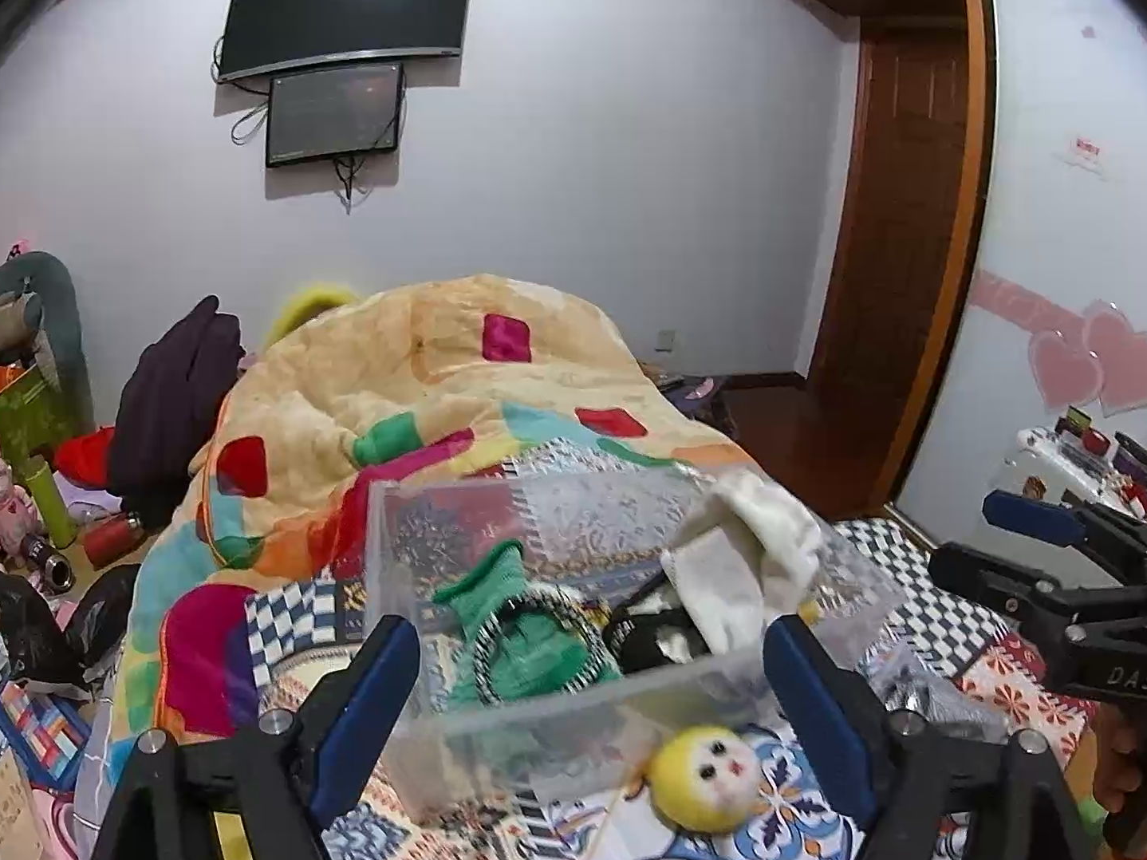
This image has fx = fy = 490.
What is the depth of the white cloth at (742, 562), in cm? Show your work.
True span ≈ 7.6 cm
Edges: (694, 622), (795, 499)
Apparent span = sqrt((795 - 694)^2 + (622 - 499)^2) = 159 px
Depth = focal length * true span / apparent span = 490 * 7.6 / 159 = 23.4 cm
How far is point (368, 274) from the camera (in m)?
1.295
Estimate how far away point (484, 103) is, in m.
1.122
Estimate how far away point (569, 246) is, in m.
1.529
